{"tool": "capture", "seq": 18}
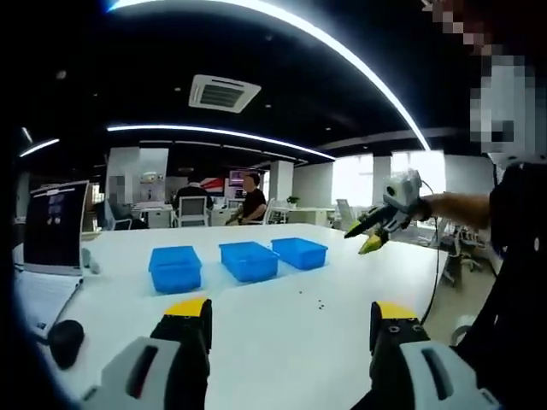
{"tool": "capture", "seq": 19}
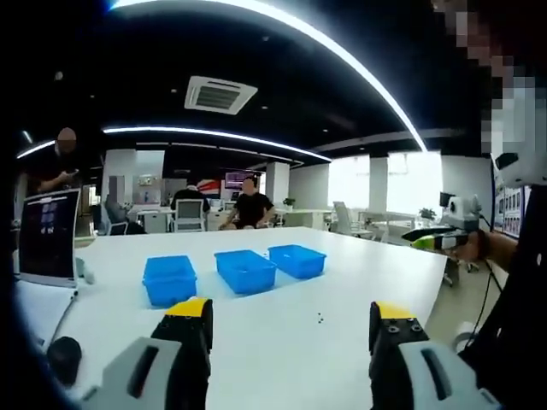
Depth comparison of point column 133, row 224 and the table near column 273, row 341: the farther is point column 133, row 224.
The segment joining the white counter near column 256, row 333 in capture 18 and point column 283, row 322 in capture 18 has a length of 0.052 meters.
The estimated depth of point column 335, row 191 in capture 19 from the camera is 5.068 meters.
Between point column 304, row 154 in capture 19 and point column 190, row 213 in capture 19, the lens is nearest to point column 190, row 213 in capture 19.
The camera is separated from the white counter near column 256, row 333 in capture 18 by 0.224 meters.
